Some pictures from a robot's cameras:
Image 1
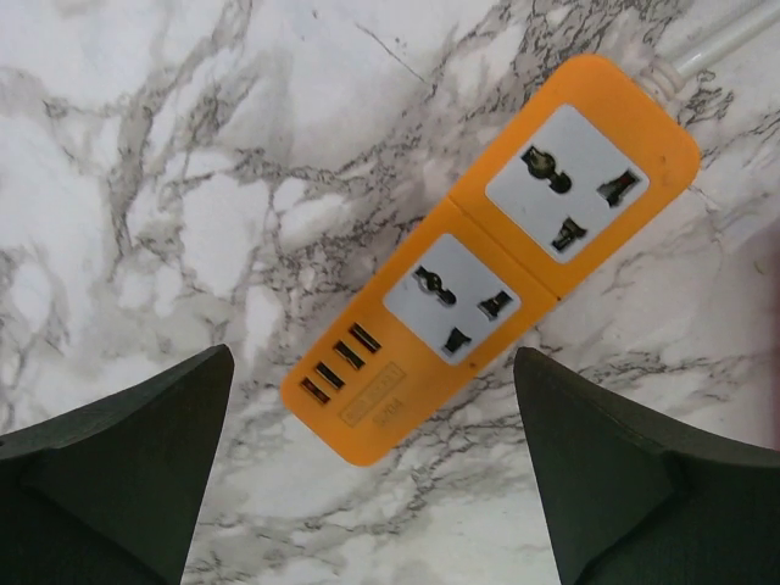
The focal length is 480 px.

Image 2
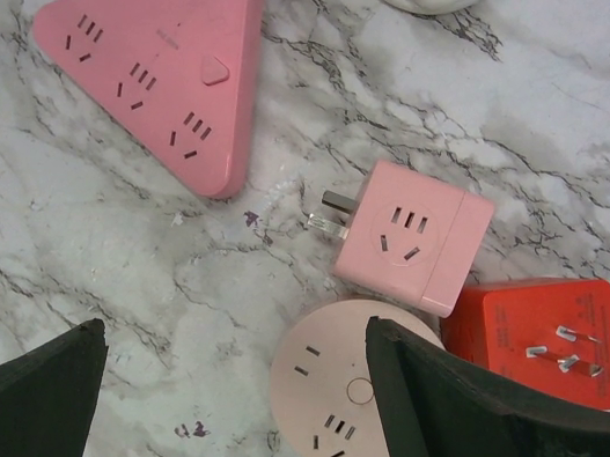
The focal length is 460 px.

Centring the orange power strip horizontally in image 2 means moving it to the left.
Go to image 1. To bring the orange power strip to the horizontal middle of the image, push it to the left.
